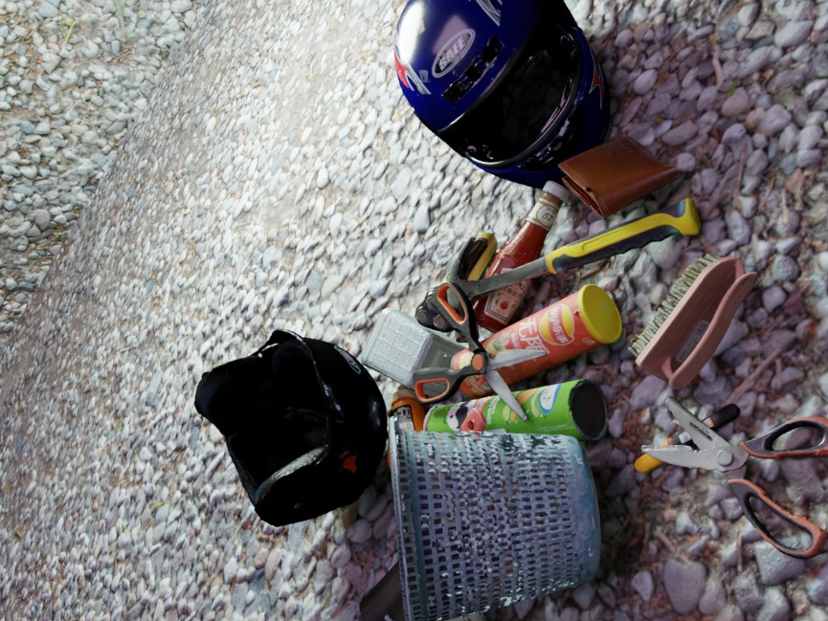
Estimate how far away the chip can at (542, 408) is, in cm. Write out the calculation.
Edges: (428, 410), (607, 422)
Real span parallel to the image plane ≈ 21.1 cm
Span in pixels = sqrt((607 - 428)^2 + (422 - 410)^2) = 179 px
Focal length ≈ 880 px
Depth = focal length * real span / span in pixels = 880 * 21.1 / 179 = 103.7 cm
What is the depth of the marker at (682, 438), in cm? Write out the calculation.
Edges: (635, 469), (739, 408)
Real span parallel to the image plane ≈ 12.2 cm
Span in pixels = sqrt((739 - 635)^2 + (469 - 408)^2) = 121 px
Depth = focal length * real span / span in pixels = 880 * 12.2 / 121 = 88.7 cm
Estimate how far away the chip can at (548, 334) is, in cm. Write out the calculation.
Edges: (460, 386), (622, 319)
Real span parallel to the image plane ≈ 20.9 cm
Span in pixels = sqrt((622 - 460)^2 + (386 - 319)^2) = 175 px
Depth = focal length * real span / span in pixels = 880 * 20.9 / 175 = 105.1 cm
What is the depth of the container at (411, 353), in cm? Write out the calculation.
Edges: (372, 329), (450, 369)
Real span parallel to the image plane ≈ 12.0 cm
Span in pixels = sqrt((450 - 372)^2 + (369 - 329)^2) = 88 px
Depth = focal length * real span / span in pixels = 880 * 12.0 / 88 = 120.0 cm
